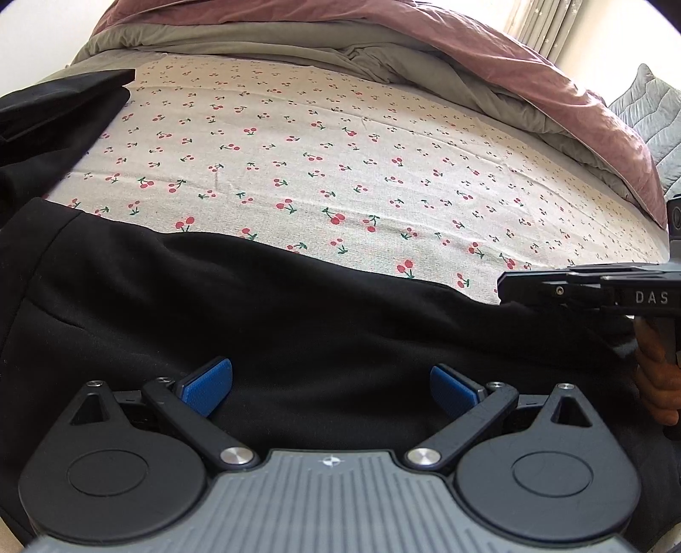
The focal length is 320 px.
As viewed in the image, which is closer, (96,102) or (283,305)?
(283,305)

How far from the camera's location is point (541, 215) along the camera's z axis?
32.1 cm

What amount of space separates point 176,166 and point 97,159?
0.10m

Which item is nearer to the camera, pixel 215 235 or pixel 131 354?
pixel 131 354

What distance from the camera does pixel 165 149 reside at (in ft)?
0.82

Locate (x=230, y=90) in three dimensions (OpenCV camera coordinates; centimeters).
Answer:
(-13.2, -26.1, 33.8)

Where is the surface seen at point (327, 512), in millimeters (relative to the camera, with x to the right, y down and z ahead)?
(-1, 38, 45)

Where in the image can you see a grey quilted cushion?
(647, 111)

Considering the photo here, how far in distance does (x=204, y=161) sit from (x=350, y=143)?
153 mm

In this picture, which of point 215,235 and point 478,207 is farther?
point 478,207

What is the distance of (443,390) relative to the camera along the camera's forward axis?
0.413 feet

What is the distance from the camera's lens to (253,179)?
24.3cm

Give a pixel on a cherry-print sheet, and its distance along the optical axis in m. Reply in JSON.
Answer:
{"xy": [341, 162], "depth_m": 0.286}

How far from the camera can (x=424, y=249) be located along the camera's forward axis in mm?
233

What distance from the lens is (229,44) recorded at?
45.5 centimetres

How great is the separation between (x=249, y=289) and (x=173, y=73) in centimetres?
44.0

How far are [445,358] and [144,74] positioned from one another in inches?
21.94

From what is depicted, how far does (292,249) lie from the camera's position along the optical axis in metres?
0.21

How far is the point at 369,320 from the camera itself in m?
0.16
